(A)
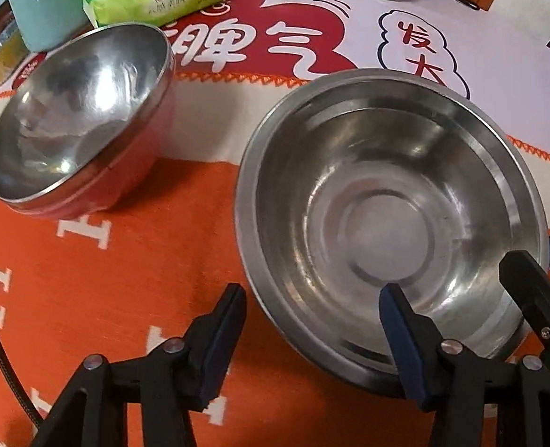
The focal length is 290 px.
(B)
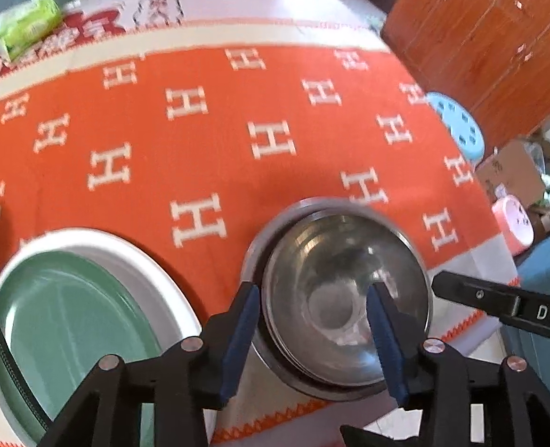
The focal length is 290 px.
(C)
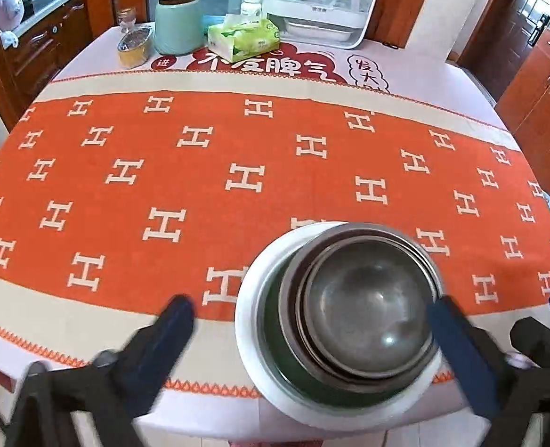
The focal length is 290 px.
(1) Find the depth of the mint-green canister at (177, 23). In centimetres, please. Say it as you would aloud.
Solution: Forty-six centimetres.
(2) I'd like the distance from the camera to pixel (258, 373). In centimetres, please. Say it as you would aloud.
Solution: Twenty-four centimetres.
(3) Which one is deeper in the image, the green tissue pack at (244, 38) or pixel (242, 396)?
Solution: The green tissue pack at (244, 38).
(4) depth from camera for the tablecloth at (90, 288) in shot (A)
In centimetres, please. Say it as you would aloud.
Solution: Fourteen centimetres.
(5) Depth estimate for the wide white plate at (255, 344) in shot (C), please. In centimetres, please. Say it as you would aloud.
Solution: Twenty-five centimetres.
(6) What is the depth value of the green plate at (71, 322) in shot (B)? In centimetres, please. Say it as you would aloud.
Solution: Seventeen centimetres.
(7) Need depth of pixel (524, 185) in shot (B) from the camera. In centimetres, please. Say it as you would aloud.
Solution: One hundred centimetres.
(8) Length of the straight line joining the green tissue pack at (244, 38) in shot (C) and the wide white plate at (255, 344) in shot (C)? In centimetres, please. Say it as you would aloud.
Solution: Fifty-three centimetres.
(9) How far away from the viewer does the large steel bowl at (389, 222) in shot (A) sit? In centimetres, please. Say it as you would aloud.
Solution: Fifteen centimetres.
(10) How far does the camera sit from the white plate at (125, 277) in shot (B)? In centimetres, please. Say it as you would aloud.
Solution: Twenty-one centimetres.
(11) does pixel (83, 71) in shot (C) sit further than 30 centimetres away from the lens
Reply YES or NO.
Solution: YES.
